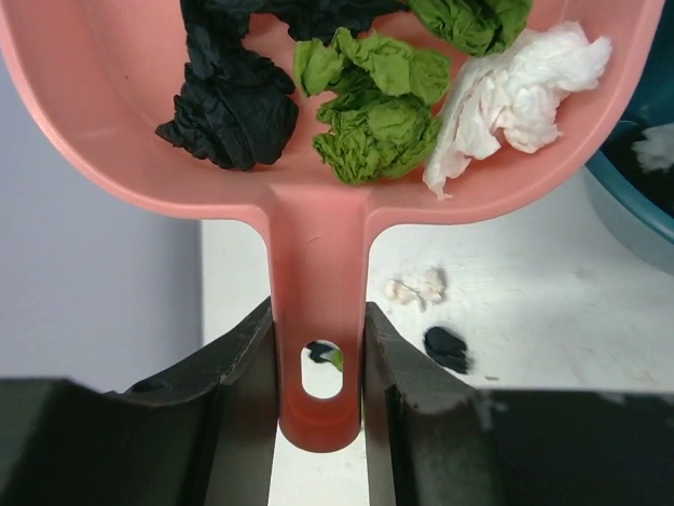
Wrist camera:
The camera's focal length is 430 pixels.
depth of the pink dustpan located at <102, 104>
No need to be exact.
about 11 cm
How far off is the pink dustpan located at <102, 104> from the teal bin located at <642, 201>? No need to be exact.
about 17 cm
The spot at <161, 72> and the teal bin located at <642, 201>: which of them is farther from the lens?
the teal bin located at <642, 201>
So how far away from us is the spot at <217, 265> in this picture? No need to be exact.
about 61 cm
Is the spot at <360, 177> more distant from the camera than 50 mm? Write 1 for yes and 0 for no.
1
